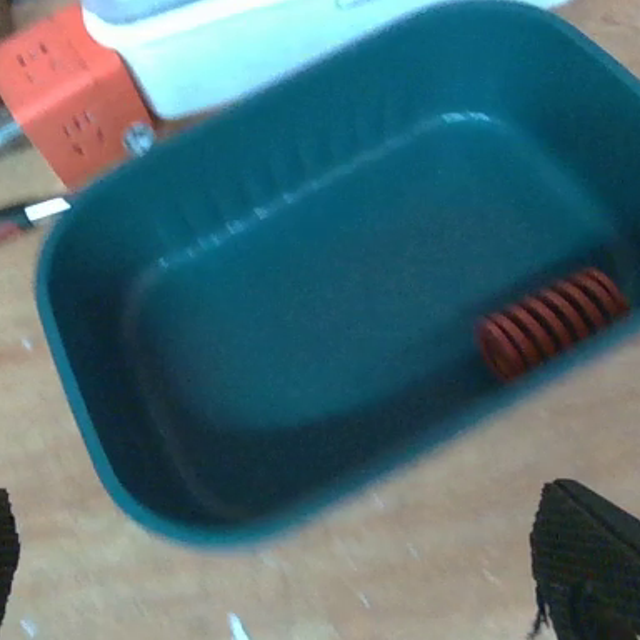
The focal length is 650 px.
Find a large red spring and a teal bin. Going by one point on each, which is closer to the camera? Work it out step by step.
Large red spring: pixel (552, 319), depth ≈ 24.8 cm
Teal bin: pixel (264, 297), depth ≈ 30.4 cm
Compare the depths: 24.8 < 30.4
Closer to the camera: large red spring
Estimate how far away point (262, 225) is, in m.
0.321
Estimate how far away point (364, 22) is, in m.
0.326
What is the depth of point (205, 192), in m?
0.298
